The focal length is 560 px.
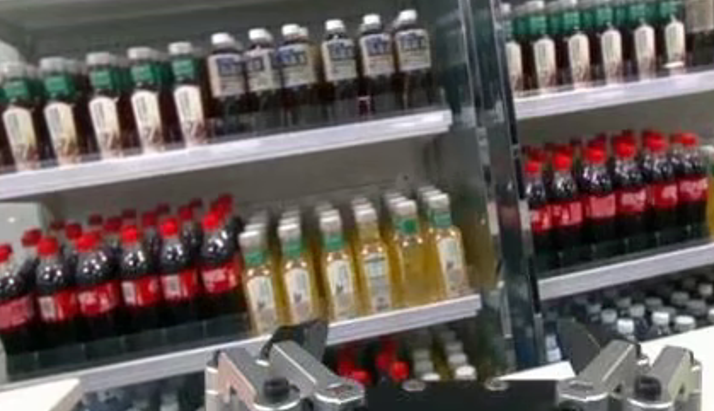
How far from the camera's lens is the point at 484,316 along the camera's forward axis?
1057 millimetres

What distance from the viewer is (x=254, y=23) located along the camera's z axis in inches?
52.17

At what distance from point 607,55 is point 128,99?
926 millimetres

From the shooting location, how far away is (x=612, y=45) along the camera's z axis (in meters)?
1.09

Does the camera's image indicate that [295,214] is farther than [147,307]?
Yes

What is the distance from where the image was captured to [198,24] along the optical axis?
1307 mm

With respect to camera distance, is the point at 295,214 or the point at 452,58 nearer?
the point at 452,58

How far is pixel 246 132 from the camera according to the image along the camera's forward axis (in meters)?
1.05

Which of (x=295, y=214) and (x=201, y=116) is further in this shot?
(x=295, y=214)

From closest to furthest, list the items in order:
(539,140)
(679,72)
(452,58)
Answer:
1. (452,58)
2. (679,72)
3. (539,140)

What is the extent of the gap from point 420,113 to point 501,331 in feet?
1.40

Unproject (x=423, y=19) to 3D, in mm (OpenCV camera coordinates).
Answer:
(136, -374, 1116)

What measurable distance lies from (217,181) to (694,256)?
41.43 inches

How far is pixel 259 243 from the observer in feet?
3.44

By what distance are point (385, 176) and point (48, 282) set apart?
28.40 inches

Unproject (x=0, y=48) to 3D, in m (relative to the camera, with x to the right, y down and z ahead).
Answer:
(-0.773, -0.343, 1.287)

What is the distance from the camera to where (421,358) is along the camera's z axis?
119.2cm

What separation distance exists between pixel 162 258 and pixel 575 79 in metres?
0.86

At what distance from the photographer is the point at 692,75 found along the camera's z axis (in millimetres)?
1070

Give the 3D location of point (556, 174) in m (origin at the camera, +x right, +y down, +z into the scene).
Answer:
(0.403, -0.062, 1.098)

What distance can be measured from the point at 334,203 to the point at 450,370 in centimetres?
42.9

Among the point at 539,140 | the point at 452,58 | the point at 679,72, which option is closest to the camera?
the point at 452,58

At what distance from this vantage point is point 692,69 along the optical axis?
110.9cm
